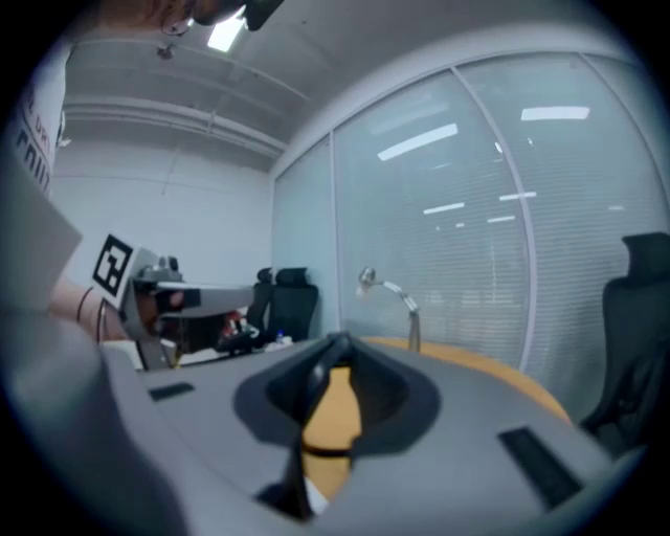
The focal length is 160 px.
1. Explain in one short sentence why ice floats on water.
Ice floats because it is less dense than liquid water.
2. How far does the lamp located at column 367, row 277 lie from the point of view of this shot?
around 52.5 centimetres
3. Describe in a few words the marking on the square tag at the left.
Black-and-white blocky marker pattern
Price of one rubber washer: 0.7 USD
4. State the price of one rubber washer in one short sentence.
One rubber washer costs 0.7 USD.
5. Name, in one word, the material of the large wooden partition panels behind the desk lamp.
Glass
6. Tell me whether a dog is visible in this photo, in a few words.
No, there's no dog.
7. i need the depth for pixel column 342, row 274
around 110.1 centimetres
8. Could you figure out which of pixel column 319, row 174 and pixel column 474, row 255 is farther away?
pixel column 319, row 174
